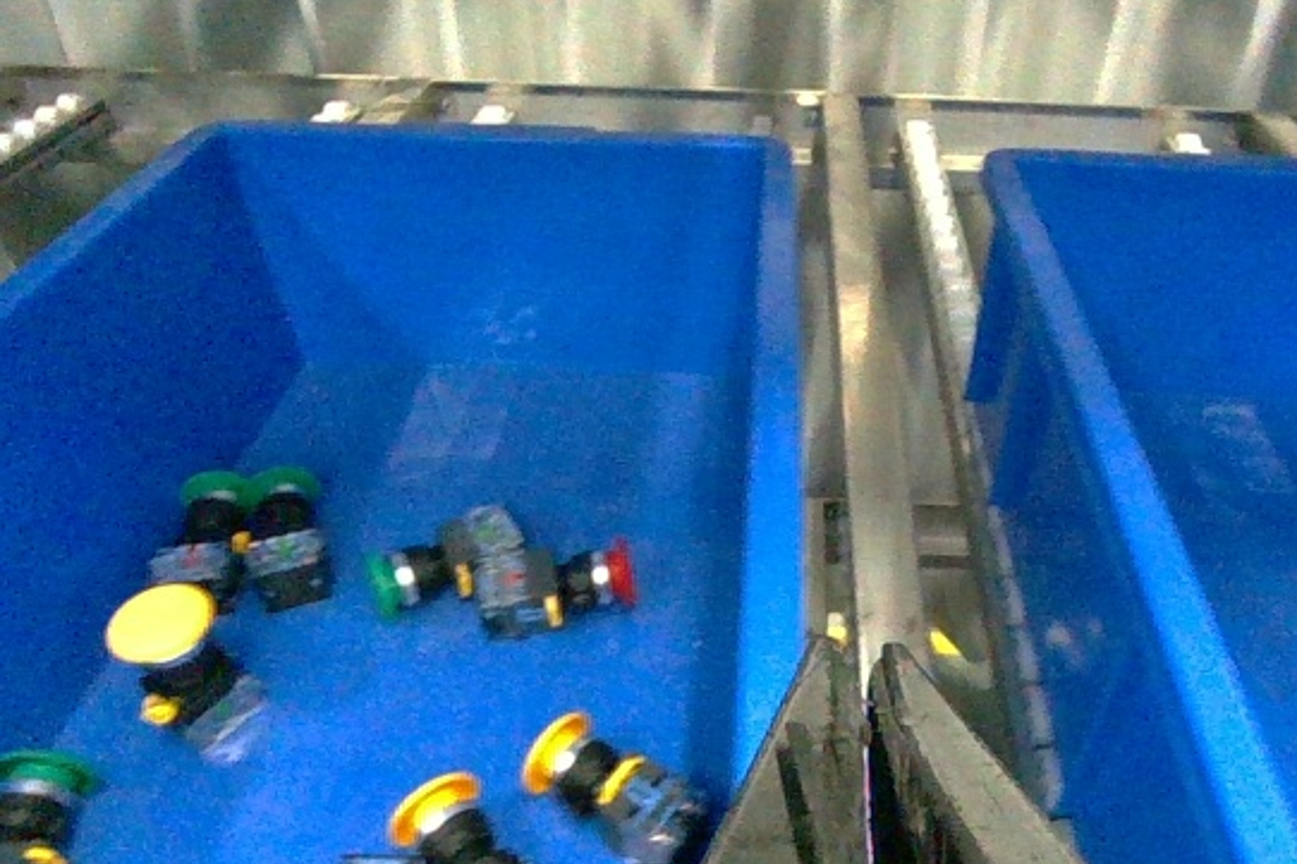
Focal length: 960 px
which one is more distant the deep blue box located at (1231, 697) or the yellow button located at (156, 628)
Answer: the yellow button
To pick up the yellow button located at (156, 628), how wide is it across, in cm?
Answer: 4.3 cm
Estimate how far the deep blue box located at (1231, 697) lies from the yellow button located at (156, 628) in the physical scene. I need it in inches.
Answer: 16.9 in
